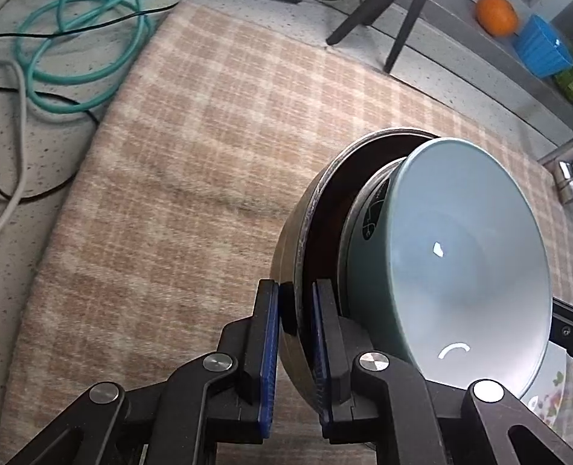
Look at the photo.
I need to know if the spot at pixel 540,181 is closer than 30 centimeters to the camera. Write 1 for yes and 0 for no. 0
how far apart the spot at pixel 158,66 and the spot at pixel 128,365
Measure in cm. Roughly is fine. 23 centimeters.
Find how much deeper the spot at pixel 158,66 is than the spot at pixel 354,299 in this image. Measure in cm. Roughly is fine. 16 centimeters.
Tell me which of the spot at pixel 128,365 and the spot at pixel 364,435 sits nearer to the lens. The spot at pixel 364,435.
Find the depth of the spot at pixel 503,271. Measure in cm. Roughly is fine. 15 centimeters.
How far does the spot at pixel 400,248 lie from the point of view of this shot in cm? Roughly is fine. 13 centimeters.
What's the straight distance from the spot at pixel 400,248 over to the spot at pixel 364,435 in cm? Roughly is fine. 7 centimeters.
